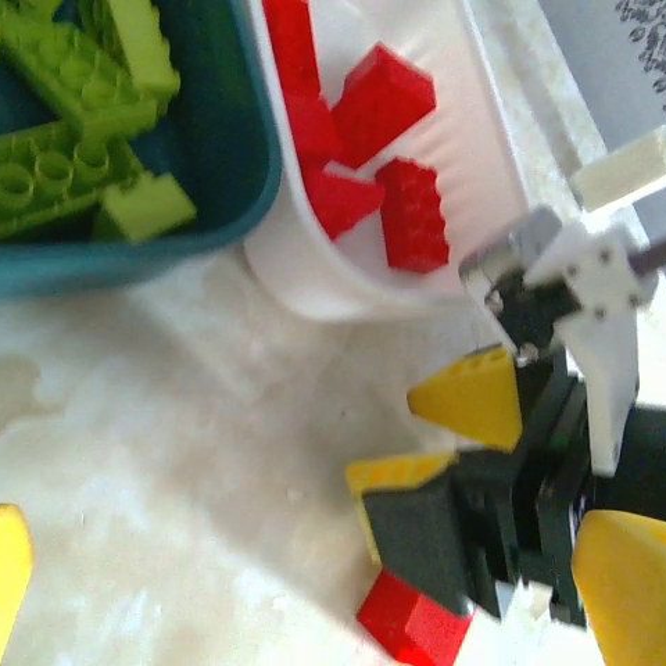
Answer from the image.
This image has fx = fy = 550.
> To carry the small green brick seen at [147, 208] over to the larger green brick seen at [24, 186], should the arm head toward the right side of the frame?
No
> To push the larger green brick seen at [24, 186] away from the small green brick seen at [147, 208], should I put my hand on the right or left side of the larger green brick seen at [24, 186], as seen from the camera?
Right
